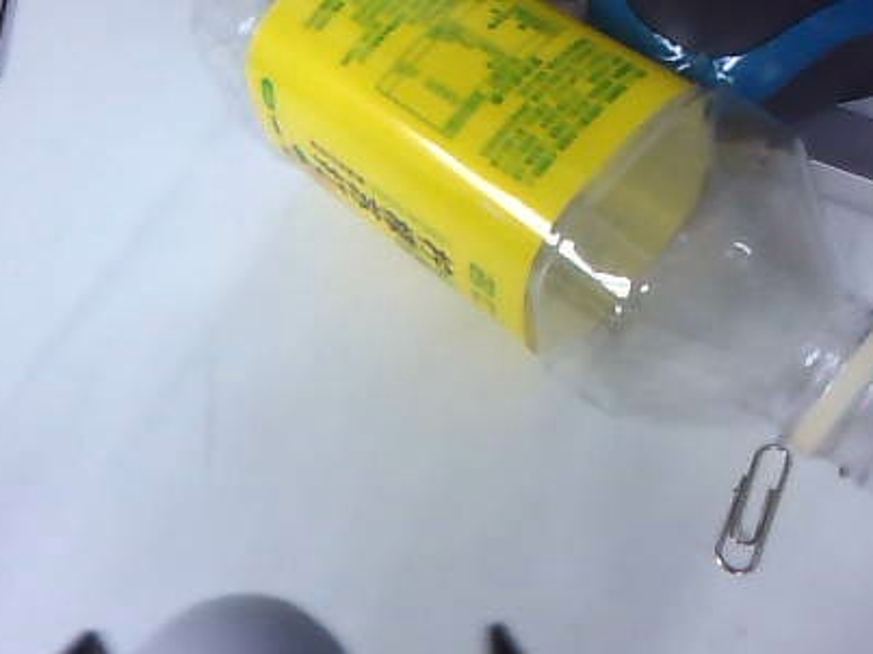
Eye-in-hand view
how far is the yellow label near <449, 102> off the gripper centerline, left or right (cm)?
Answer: right by 1.7 cm
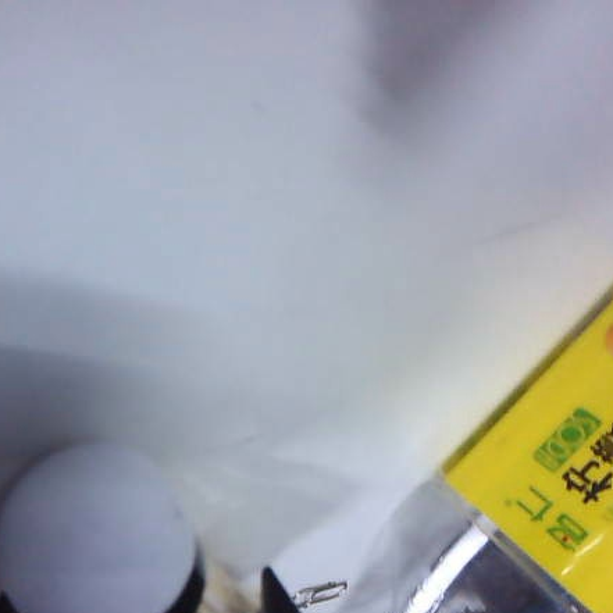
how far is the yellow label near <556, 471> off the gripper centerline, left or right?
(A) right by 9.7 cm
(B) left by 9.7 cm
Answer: A
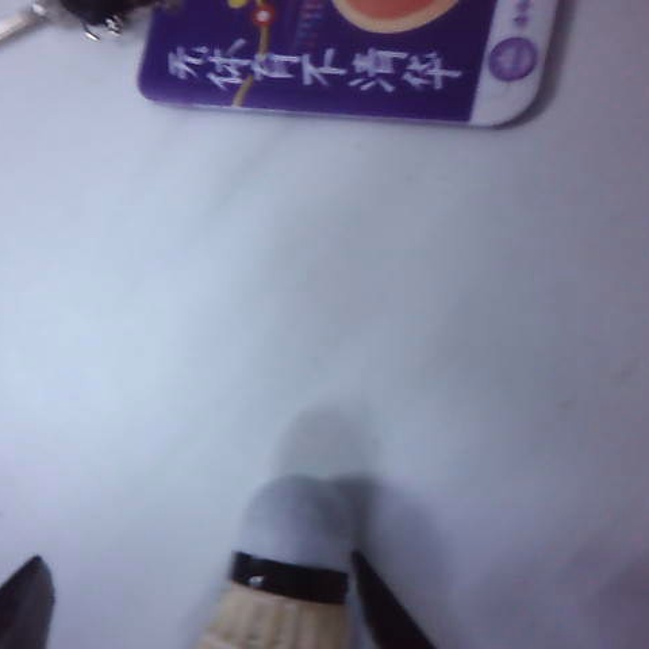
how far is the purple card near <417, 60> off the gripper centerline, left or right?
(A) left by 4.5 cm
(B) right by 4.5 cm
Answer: B
